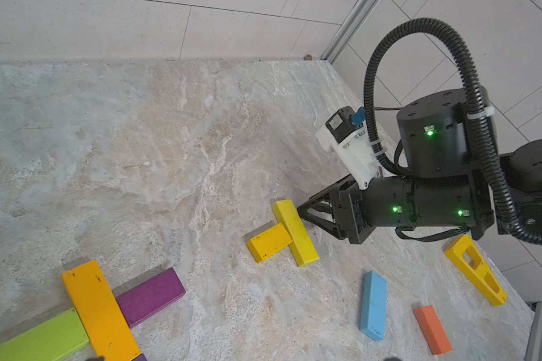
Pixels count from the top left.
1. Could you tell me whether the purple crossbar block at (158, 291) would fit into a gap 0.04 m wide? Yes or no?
Yes
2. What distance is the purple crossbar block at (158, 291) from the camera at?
0.268 m
